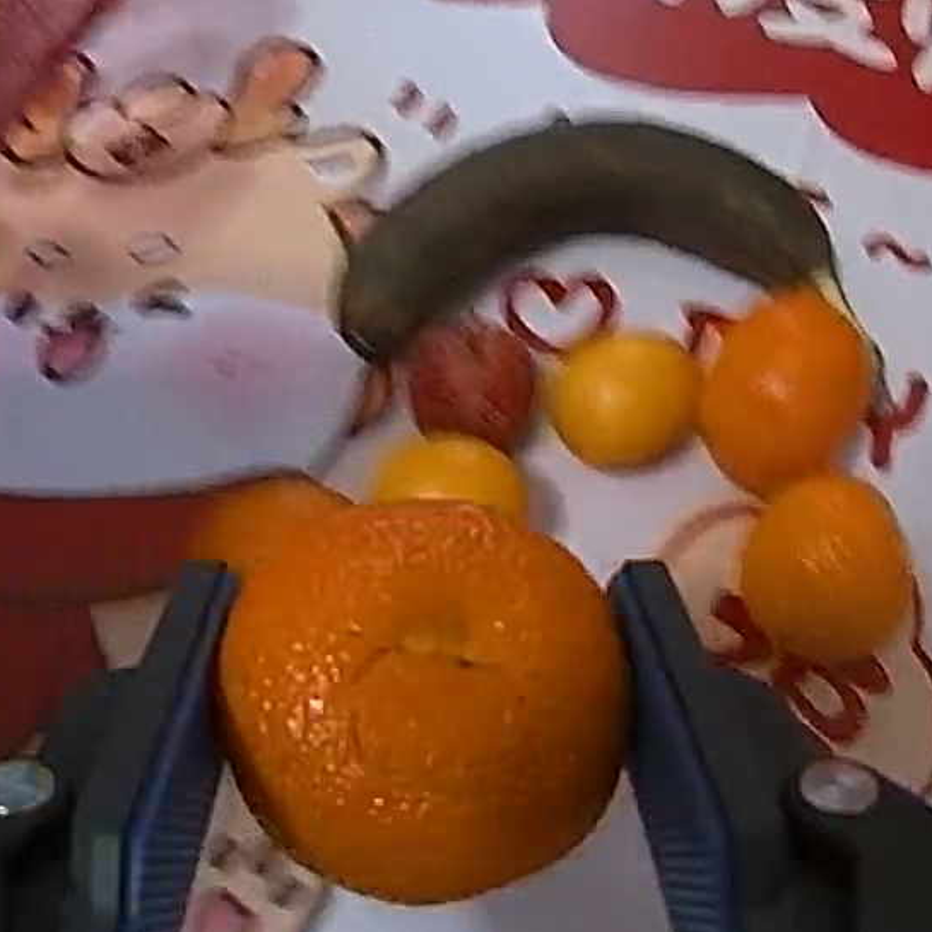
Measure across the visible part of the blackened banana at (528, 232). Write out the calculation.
Physical size ≈ 12.2 cm
Edges: (349, 257), (803, 196)
Size in pixels = √((803 - 349)² + (257 - 196)²) = 458 px
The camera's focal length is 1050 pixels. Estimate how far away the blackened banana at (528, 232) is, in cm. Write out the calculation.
Depth = focal length × physical size / size in pixels = 1050 × 12.2 / 458 = 28.0 cm
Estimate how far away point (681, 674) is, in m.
0.090
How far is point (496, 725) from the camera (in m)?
0.089
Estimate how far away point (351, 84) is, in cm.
32.8
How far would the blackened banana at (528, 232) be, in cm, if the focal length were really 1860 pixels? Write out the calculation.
Depth = focal length × physical size / size in pixels = 1860 × 12.2 / 458 = 49.5 cm
